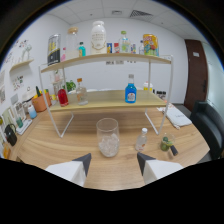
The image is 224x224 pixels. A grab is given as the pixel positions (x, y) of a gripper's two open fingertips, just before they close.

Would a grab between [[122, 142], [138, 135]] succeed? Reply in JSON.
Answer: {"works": false, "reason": "finger_hits_object"}

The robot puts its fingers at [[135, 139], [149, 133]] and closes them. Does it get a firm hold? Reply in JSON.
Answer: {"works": true}

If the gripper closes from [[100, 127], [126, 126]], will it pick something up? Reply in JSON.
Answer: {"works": false, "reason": "finger_hits_object"}

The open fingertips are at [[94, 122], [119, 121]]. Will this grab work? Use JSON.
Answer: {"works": false, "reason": "misses"}

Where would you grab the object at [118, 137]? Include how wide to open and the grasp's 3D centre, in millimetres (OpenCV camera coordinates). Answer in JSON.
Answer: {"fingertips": [[93, 133], [121, 131]], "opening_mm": 85, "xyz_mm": [-12, 59, 255]}

